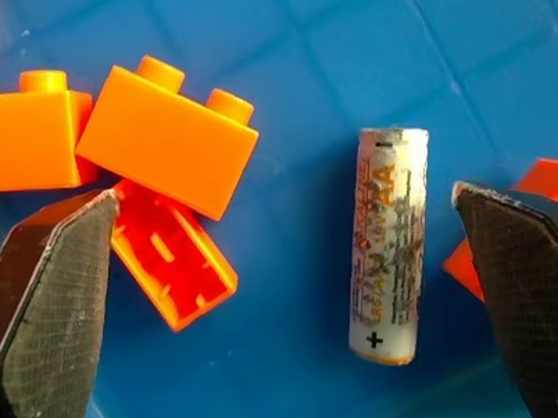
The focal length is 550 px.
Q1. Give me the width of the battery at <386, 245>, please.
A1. 0.5 inches

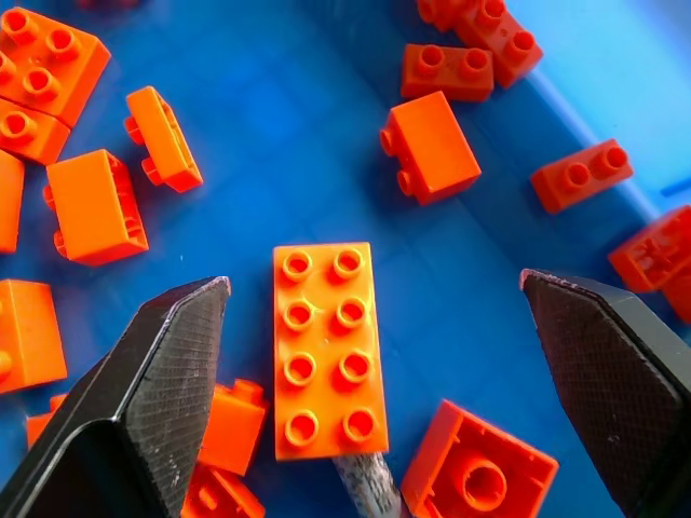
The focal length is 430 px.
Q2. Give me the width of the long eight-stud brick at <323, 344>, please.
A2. 1.1 inches

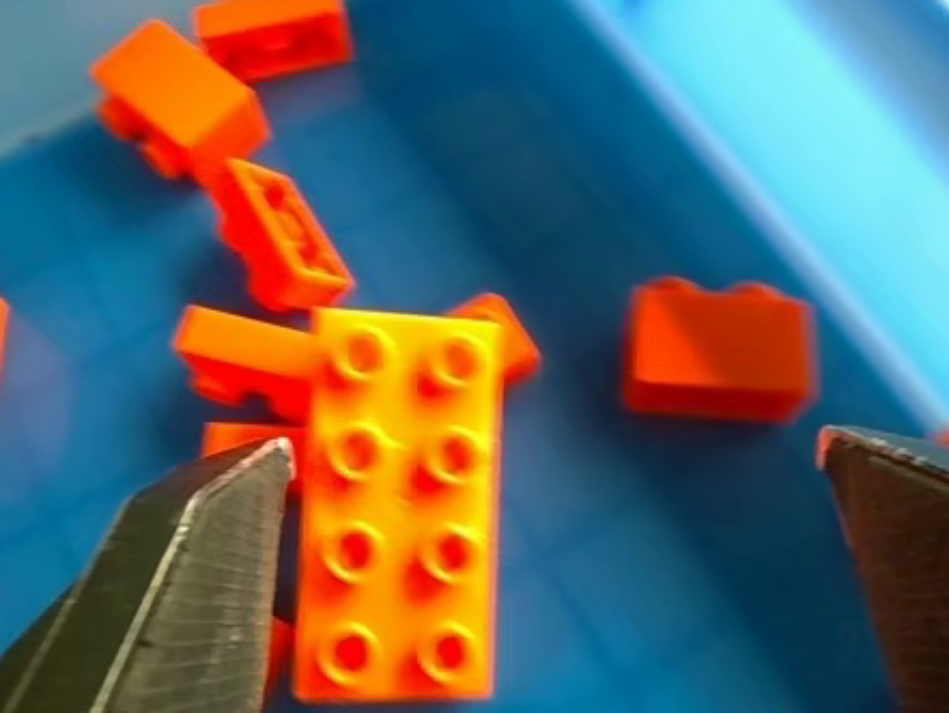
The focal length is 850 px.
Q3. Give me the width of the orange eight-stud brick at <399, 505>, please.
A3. 1.2 inches

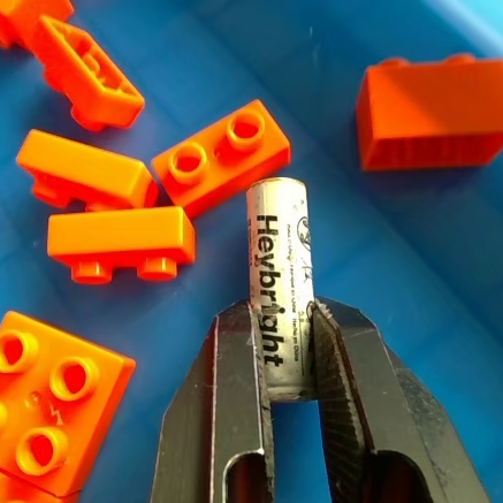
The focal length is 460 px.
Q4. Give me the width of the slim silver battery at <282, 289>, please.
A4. 0.5 inches

